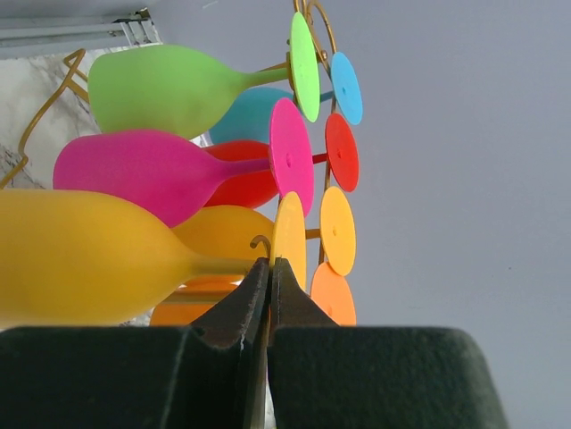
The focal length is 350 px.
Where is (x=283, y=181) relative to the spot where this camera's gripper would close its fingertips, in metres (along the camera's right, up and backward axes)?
(0.003, 0.043, -0.078)

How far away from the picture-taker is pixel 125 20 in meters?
0.574

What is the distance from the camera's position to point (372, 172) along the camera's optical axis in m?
0.603

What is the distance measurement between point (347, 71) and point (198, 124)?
0.573 ft

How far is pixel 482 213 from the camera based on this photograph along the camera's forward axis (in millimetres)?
561

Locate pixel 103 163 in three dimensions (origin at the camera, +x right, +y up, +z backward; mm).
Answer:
(-147, 44, -275)

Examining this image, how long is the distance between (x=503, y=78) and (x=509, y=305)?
0.393 meters

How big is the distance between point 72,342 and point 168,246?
6.09 inches

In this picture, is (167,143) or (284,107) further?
(167,143)

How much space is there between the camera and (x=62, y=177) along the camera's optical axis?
0.923 ft

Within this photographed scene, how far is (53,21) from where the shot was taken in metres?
0.466

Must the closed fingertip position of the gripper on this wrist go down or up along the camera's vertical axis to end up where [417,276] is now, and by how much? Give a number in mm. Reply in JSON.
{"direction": "down", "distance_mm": 92}

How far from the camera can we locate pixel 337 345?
0.032 m

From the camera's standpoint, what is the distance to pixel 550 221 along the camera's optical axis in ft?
1.720

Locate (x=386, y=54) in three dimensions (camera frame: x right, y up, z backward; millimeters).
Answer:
(144, 241, -508)

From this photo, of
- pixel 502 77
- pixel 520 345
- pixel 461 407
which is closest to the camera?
pixel 461 407

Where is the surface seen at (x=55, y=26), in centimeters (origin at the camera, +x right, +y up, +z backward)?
(-31.4, 25.9, -46.6)

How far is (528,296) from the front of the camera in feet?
1.964

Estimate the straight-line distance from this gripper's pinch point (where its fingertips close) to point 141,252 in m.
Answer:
0.070

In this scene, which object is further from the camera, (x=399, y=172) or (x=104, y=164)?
(x=399, y=172)

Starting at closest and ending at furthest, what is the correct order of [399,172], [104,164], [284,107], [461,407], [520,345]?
[461,407] → [284,107] → [104,164] → [399,172] → [520,345]

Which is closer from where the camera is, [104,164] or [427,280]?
[104,164]

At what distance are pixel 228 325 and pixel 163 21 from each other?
690 mm

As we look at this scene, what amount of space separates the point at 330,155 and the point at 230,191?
0.102 meters

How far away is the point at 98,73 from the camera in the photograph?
0.338 metres

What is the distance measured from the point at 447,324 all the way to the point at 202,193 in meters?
0.612

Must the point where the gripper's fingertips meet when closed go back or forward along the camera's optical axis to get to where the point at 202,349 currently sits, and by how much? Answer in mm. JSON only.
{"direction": "back", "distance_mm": 108}
